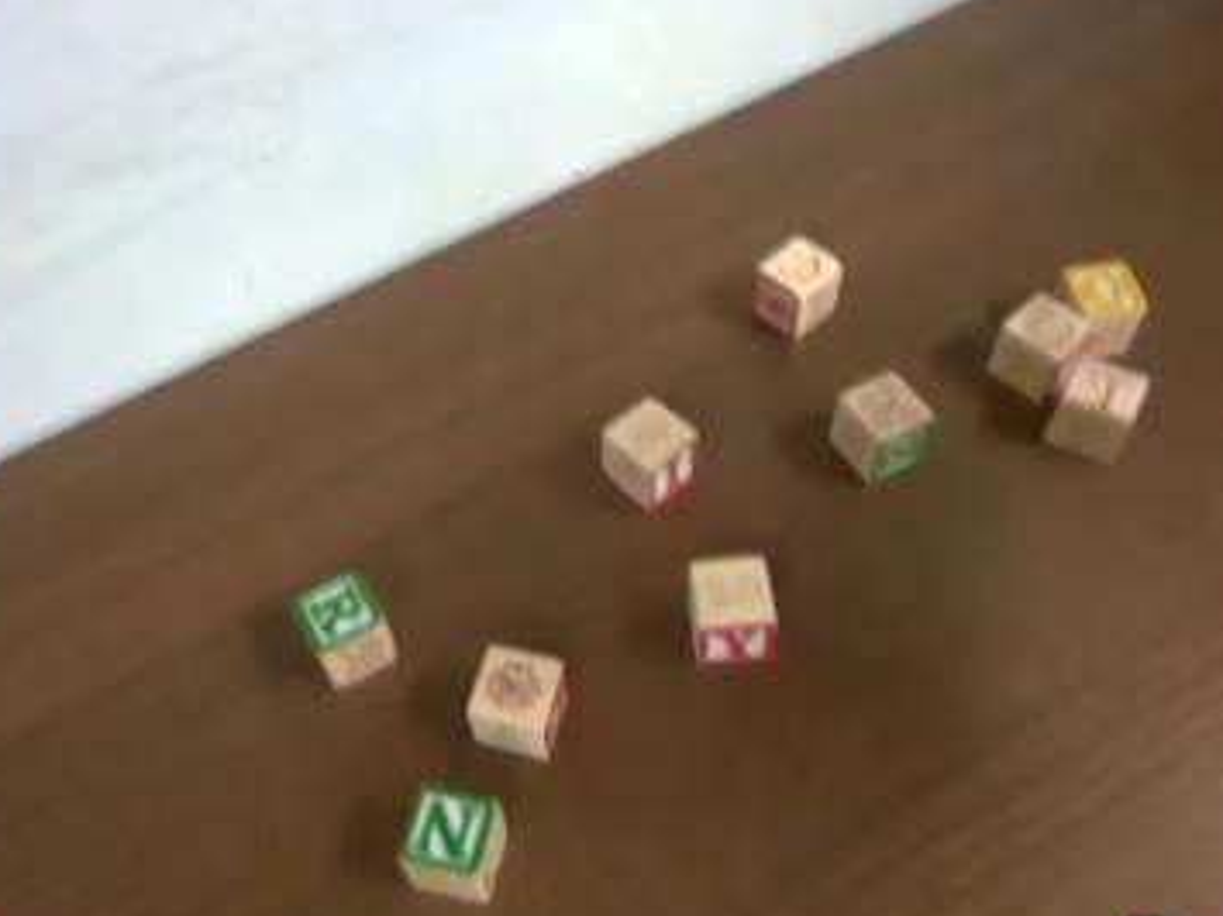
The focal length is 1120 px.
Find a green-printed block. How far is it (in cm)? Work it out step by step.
Location: (456, 817)
Opposite edges: (410, 822), (491, 838)
Size in pixels = sqrt((491 - 410)^2 + (838 - 822)^2) = 83 px
Physical size ≈ 3.0 cm
Distance = focal length * physical size / size in pixels = 1120 * 3.0 / 83 = 40.5 cm
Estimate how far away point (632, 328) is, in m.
0.565
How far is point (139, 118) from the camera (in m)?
0.468
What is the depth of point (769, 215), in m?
0.603
